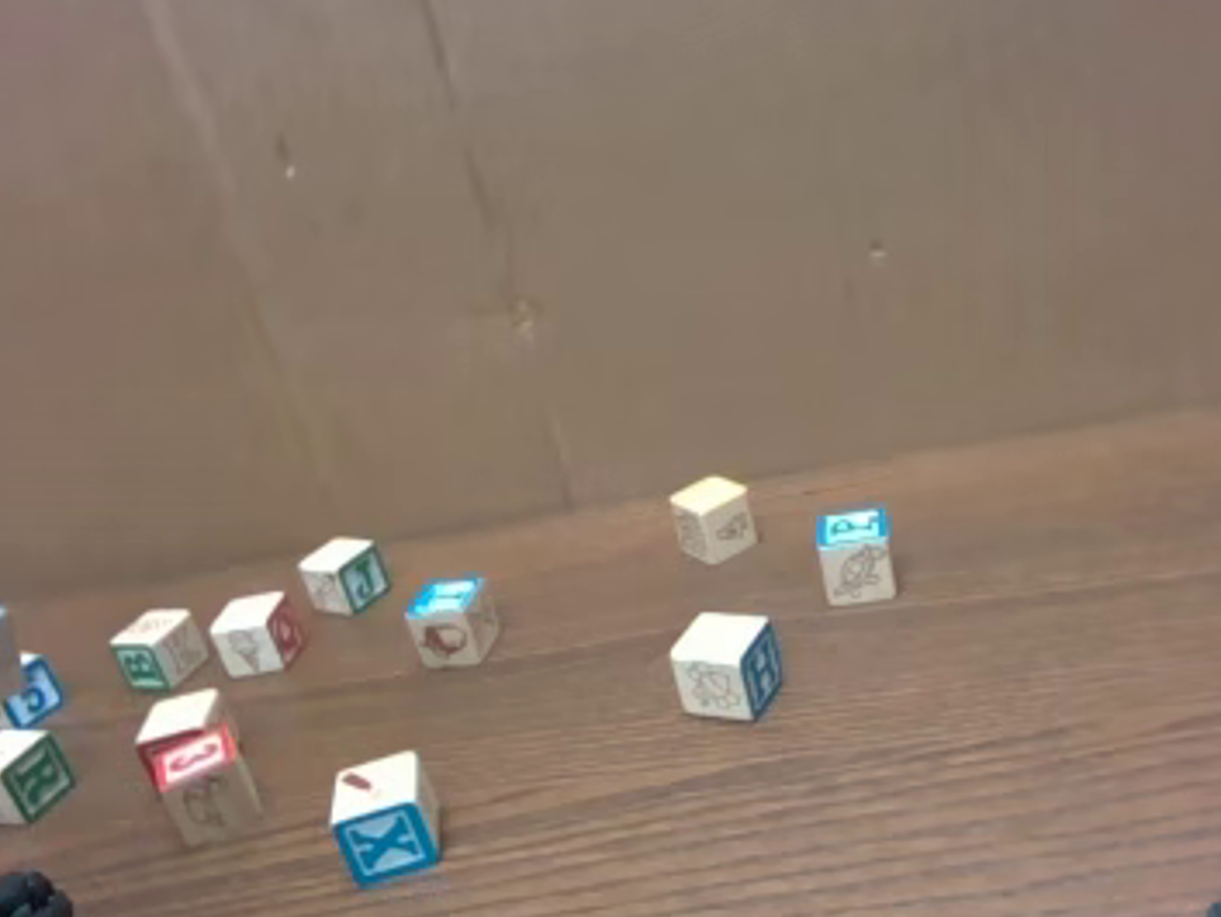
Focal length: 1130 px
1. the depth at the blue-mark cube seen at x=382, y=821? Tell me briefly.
The blue-mark cube seen at x=382, y=821 is at a depth of 0.390 m.
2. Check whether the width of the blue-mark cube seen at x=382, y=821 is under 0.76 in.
no
